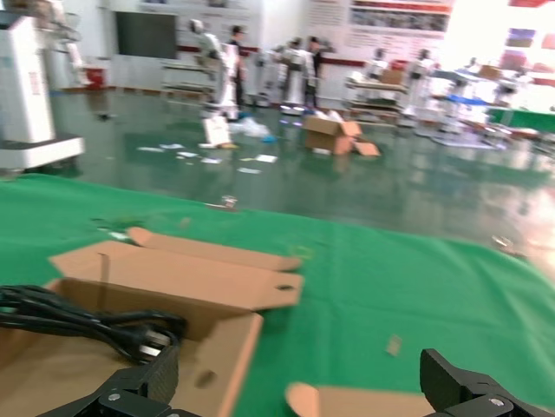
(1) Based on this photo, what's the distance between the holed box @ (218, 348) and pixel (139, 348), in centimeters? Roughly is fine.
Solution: 9
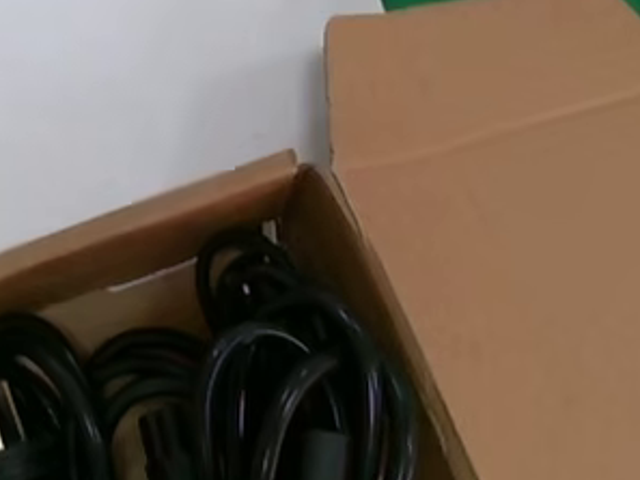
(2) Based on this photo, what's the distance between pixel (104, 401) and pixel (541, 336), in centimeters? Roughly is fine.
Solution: 12
